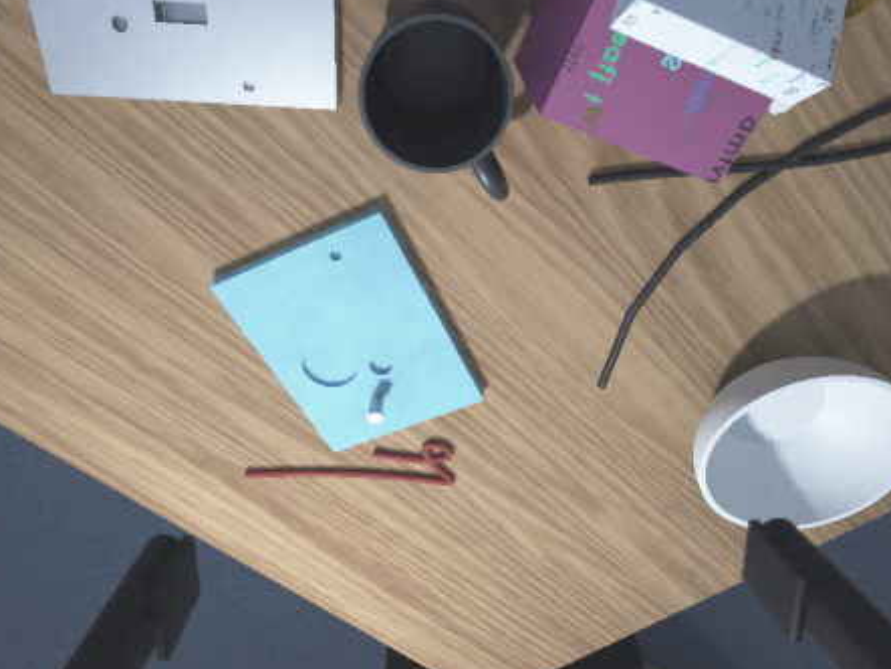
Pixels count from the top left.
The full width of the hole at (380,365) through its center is 17 millimetres.
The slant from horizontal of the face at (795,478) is 56 deg.
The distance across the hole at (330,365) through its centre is 42 millimetres.
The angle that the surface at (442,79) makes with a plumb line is 90 deg.
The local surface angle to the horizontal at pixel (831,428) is 44 deg.
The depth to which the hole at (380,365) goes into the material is 5 millimetres.
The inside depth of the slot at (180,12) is 11 millimetres.
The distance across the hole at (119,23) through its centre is 9 millimetres.
